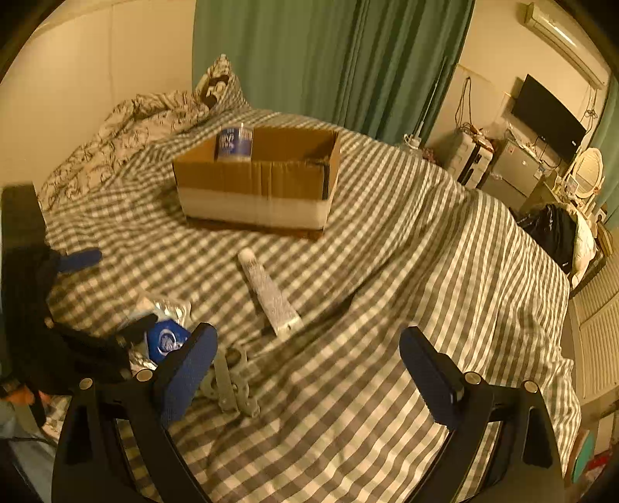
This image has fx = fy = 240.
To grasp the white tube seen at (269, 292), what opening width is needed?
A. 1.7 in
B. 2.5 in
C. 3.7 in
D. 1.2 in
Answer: D. 1.2 in
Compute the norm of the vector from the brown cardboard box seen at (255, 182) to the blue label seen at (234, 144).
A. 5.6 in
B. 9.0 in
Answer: A. 5.6 in
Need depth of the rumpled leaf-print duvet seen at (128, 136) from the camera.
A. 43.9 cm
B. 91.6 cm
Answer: A. 43.9 cm
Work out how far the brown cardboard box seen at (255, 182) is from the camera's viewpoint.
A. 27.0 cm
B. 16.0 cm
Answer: A. 27.0 cm
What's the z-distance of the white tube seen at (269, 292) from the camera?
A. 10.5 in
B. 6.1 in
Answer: A. 10.5 in
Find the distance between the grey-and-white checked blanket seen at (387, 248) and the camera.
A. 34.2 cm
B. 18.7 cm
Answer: A. 34.2 cm
